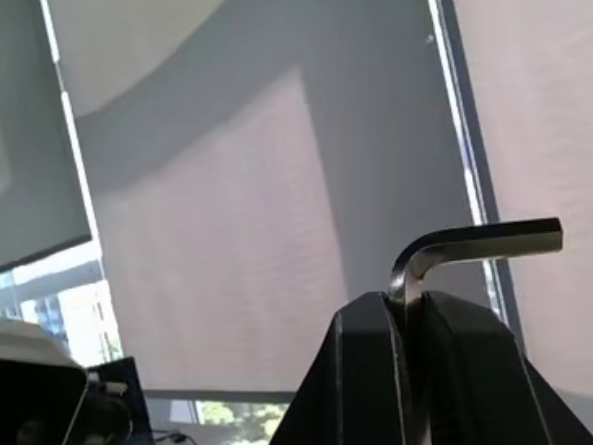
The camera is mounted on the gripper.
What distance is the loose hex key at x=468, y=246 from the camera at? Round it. 4 inches
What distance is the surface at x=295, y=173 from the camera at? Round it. 41 inches
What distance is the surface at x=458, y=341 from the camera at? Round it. 3 inches
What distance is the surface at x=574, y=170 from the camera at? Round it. 30 inches
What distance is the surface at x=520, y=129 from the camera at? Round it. 31 inches
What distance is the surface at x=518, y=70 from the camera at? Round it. 31 inches
